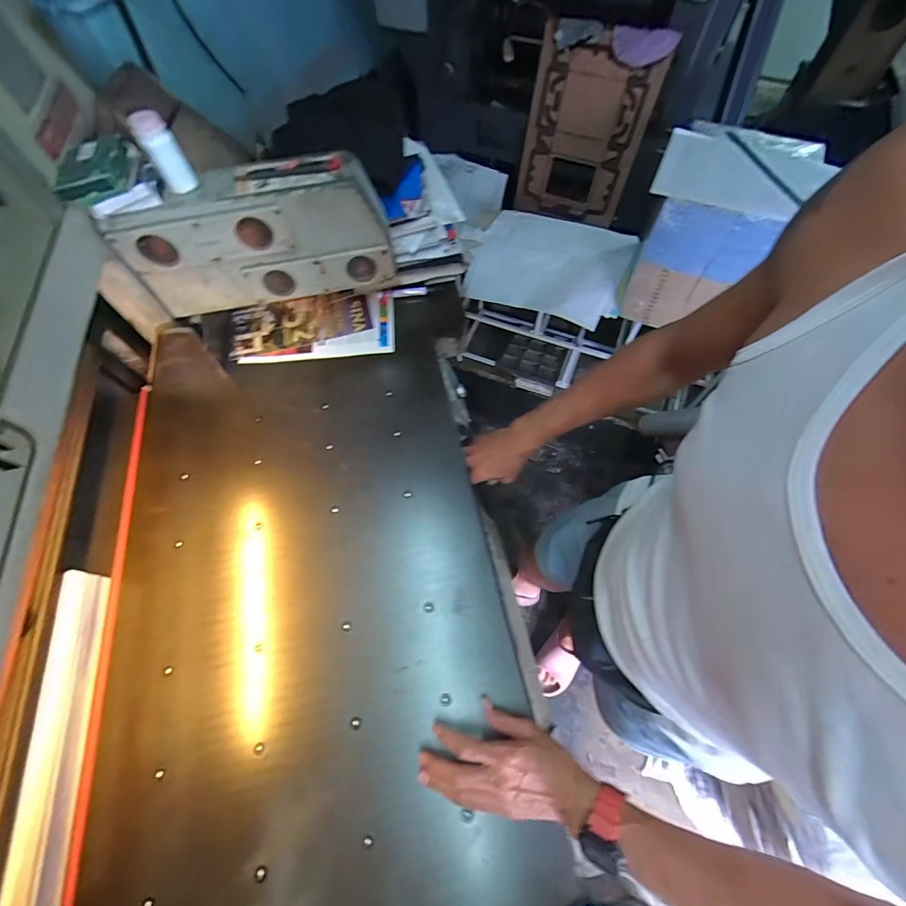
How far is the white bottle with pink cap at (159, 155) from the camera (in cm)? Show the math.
Edges: (136, 111), (191, 191)
True size ≈ 12.5 cm
Apparent size = √((191 - 136)² + (191 - 111)²) = 97 px
Focal length ≈ 400 px
Depth = focal length × true size / apparent size = 400 × 12.5 / 97 = 51.5 cm
